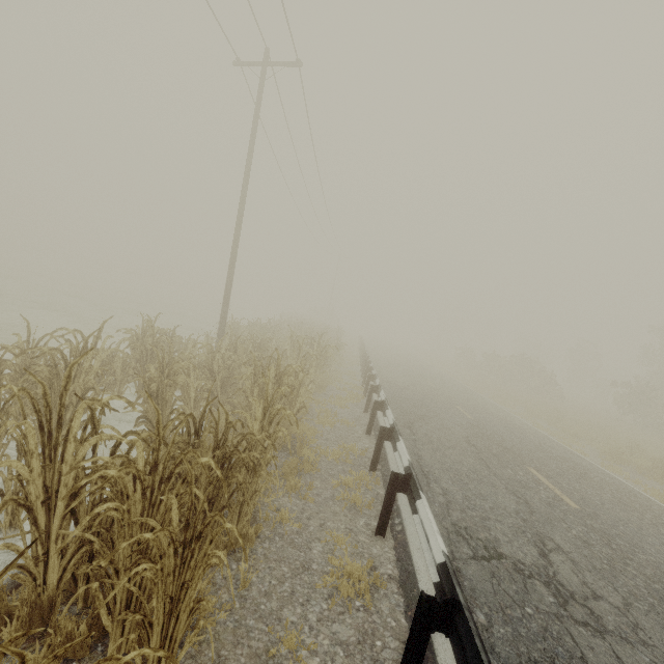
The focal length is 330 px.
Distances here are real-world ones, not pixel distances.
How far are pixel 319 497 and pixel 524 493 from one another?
433 cm

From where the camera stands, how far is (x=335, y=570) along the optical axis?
3643 mm

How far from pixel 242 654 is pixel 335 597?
1.08 metres

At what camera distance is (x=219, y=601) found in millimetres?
3047

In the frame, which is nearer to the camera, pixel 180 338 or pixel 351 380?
pixel 180 338

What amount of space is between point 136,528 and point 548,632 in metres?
4.05

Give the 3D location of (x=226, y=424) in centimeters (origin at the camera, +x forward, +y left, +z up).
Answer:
(330, 105, -92)

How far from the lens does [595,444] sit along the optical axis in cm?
1424

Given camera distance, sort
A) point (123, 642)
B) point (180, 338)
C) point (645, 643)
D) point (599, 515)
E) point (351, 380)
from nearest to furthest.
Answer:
1. point (123, 642)
2. point (645, 643)
3. point (599, 515)
4. point (180, 338)
5. point (351, 380)

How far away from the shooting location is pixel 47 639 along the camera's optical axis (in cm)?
221

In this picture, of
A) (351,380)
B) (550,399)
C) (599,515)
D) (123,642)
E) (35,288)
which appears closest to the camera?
(123,642)

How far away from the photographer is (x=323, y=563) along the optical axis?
381cm

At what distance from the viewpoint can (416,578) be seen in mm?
3750

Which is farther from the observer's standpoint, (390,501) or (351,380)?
(351,380)

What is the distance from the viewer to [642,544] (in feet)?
18.6

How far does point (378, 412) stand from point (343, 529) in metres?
6.01

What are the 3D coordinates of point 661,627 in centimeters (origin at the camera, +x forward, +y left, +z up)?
(376, -373, -334)

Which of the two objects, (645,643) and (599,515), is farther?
(599,515)

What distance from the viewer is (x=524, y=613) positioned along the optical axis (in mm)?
3525

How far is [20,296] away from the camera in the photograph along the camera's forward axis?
18.6 metres
